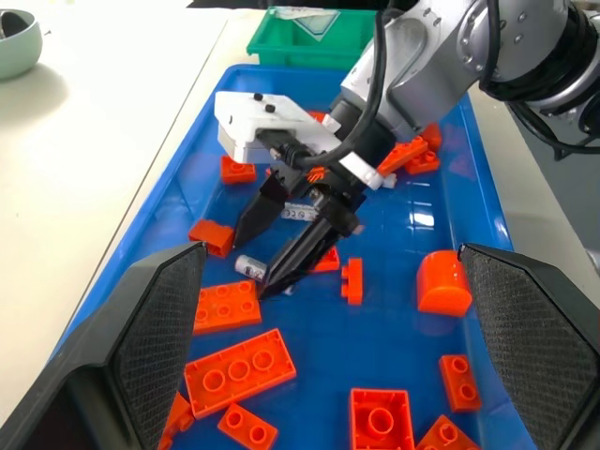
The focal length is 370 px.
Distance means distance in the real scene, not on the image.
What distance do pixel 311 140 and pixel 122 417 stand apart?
17.8cm

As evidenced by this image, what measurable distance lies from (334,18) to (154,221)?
369 millimetres

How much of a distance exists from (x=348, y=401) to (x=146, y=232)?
0.509 ft

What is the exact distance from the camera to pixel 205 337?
227 millimetres

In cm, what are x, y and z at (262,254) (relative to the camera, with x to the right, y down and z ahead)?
(-2.8, 2.0, 27.2)

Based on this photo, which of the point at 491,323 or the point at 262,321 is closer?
the point at 491,323

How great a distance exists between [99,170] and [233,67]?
0.168 meters

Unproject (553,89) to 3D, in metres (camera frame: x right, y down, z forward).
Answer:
(0.147, -0.080, 0.211)

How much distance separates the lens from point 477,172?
25.2 cm

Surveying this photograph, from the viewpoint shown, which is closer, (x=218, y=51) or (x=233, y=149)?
(x=233, y=149)

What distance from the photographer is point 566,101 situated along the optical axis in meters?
0.213

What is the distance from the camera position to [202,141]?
0.299 m

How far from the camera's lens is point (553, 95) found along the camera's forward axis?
213mm

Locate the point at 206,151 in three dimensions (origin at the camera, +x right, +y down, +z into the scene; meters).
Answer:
(-0.077, -0.062, 0.305)

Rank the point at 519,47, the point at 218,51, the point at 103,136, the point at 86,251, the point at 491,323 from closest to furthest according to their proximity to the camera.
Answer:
1. the point at 491,323
2. the point at 519,47
3. the point at 86,251
4. the point at 103,136
5. the point at 218,51

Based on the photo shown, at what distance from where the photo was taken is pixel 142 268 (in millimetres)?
75

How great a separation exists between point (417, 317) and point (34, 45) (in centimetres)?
56.1

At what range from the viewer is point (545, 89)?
0.211 m

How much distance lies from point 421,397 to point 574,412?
160 mm

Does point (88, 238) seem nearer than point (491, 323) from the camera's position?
No

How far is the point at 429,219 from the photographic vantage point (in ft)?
0.956

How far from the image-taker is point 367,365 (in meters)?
0.219

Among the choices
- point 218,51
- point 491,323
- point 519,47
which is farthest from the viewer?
point 218,51
